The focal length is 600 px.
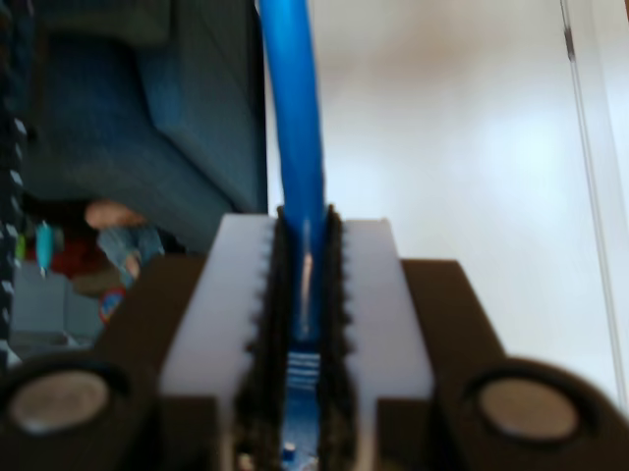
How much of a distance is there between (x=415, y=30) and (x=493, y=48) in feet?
0.806

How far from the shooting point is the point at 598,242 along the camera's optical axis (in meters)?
1.635

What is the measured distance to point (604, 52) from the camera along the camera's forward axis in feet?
5.522

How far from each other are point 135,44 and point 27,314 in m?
3.698

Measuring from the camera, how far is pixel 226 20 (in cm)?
153.6

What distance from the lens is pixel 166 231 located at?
5.039 feet

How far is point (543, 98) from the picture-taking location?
1718 millimetres

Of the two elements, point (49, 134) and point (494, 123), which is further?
point (494, 123)

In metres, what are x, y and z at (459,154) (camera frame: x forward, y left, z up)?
(1.769, -0.406, 0.233)

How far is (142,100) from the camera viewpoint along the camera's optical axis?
1138 millimetres

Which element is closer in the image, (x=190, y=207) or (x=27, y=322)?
(x=190, y=207)

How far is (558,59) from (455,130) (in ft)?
1.133

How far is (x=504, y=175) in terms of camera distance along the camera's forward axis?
1.724 meters

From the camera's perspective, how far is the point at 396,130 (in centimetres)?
183.4

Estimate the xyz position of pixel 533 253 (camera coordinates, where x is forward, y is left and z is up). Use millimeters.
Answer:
(1682, -591, -57)

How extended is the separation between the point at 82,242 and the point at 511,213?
2.624 m

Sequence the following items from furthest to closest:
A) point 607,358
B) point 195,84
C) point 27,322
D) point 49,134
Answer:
point 27,322
point 607,358
point 195,84
point 49,134
